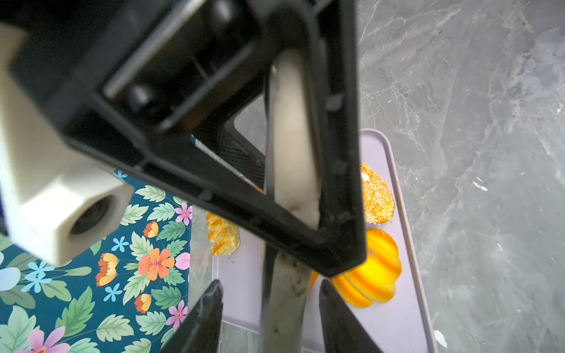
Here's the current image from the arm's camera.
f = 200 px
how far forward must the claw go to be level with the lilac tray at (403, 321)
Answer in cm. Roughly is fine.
6 centimetres or so.
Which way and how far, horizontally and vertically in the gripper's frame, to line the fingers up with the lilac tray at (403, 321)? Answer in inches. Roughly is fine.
Move 6 inches right and 6 inches down.
